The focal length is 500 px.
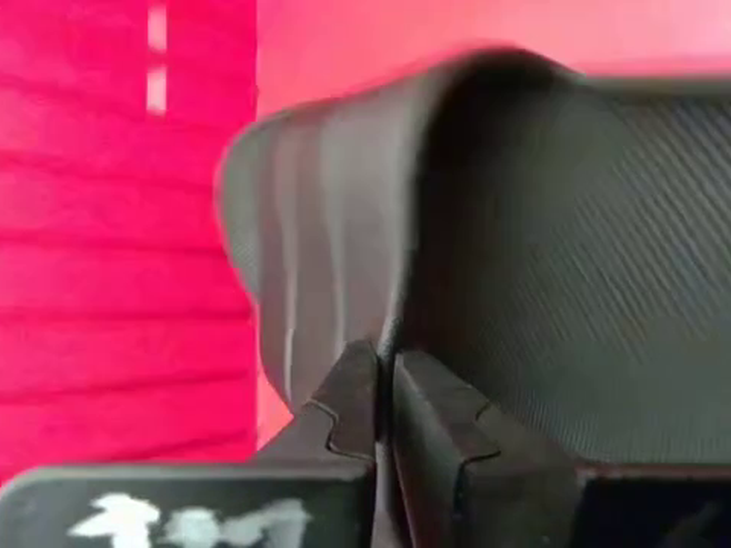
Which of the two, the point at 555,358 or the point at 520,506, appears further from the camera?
the point at 555,358

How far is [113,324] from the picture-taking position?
0.709ft

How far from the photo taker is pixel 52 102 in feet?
0.661

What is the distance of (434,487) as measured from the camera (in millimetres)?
69

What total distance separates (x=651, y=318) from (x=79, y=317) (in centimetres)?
21.2

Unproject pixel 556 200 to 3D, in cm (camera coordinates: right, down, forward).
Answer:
(5.2, -2.0, 13.9)

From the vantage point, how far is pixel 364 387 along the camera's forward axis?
3.09 inches

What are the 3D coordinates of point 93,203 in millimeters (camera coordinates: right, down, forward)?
(-122, -32, 212)

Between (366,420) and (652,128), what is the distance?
10.6cm

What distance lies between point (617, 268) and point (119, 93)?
218mm

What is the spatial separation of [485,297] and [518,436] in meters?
0.081

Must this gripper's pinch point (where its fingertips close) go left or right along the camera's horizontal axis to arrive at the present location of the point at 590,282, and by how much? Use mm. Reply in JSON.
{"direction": "right", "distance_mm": 57}

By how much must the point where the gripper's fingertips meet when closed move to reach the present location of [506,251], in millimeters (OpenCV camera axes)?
(37, -26, 34)

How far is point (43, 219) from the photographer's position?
0.647 ft

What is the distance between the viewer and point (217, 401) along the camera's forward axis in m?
0.251

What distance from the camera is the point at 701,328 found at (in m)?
0.122

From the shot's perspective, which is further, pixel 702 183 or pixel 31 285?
pixel 31 285

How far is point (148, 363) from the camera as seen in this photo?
22.7 cm

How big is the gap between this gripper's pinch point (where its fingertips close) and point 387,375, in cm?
1.7

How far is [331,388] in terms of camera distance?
0.255ft

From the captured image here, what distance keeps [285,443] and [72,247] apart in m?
0.189

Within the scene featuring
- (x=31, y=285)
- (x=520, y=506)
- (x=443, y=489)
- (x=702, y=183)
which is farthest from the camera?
(x=31, y=285)

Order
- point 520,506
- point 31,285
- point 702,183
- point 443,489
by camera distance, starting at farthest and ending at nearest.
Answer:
point 31,285 > point 702,183 > point 443,489 > point 520,506

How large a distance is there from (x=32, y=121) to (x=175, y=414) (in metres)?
0.147

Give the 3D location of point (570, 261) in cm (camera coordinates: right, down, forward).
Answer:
(5.5, -0.3, 13.7)

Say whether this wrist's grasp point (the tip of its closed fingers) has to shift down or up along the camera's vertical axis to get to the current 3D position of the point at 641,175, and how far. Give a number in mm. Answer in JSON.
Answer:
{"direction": "up", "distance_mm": 44}

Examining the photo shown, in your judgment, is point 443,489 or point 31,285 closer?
point 443,489
